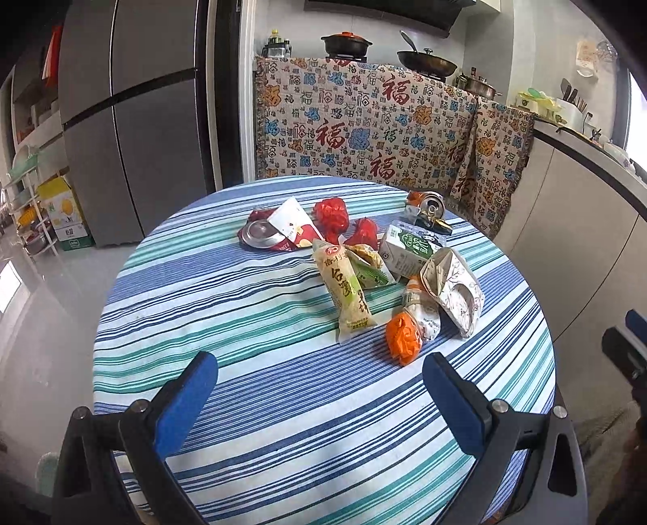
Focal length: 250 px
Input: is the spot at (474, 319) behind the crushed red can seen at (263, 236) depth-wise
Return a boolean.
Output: False
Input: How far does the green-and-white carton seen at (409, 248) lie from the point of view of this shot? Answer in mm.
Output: About 278 mm
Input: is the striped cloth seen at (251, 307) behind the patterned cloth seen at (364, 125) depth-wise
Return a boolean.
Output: False
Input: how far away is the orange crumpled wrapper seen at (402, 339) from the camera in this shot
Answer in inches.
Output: About 8.2 in
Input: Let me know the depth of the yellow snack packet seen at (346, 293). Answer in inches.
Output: About 9.1 in
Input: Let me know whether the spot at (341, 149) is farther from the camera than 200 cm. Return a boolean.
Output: False
